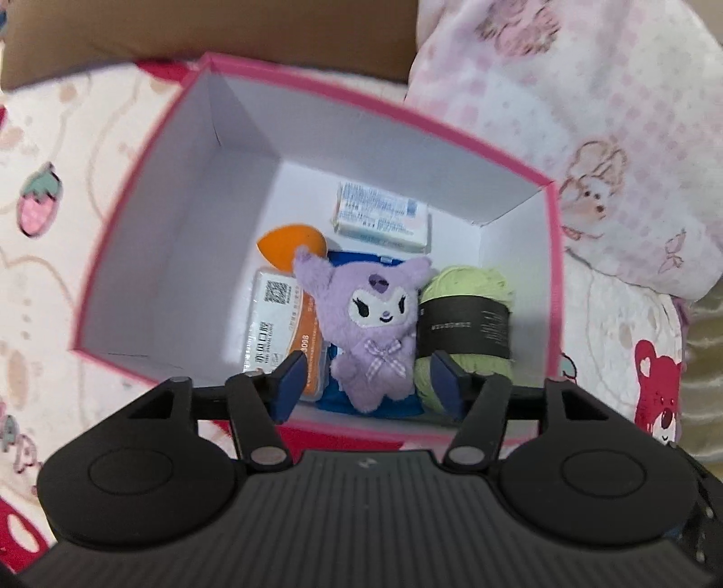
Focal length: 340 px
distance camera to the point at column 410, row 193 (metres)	0.31
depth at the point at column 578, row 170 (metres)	0.27
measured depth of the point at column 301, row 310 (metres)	0.23
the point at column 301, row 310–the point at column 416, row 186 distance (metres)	0.15
